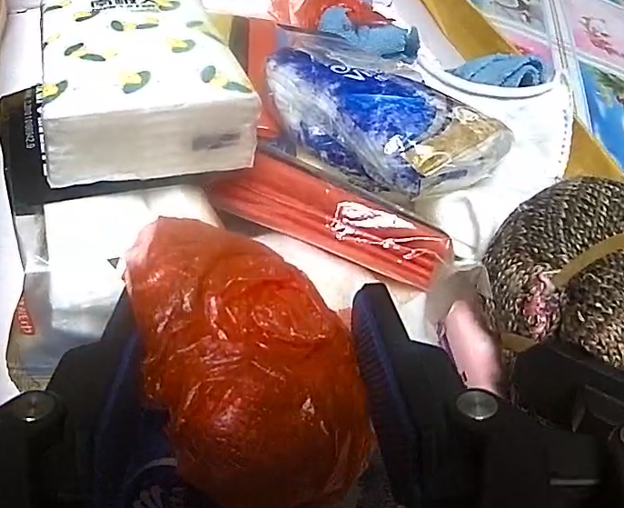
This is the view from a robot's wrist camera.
Query: Do you have the lemon-print tissue pack in sight? True or false?
Result: true
Query: Estimate depth: the crumpled red plastic bag at x=251, y=357. Report lengths in centimeters.
Result: 10.1 cm
